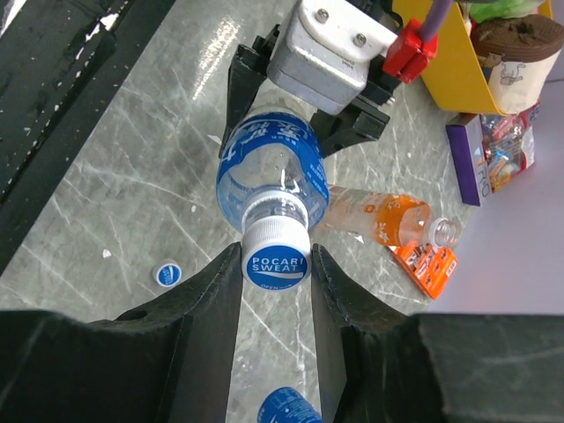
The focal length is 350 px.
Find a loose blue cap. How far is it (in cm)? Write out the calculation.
Location: (167, 274)
Edge pixels: (156, 282), (178, 265)
Size in pixels = √((178 - 156)² + (282 - 265)²) = 28 px
True size ≈ 3.1 cm
Depth = focal length · true size / size in pixels = 350 · 3.1 / 28 = 38.8 cm
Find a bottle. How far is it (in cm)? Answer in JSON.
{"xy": [263, 163], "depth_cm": 17.2}
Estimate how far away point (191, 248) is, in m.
0.43
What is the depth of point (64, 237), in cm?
35.1
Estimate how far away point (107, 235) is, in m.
0.37
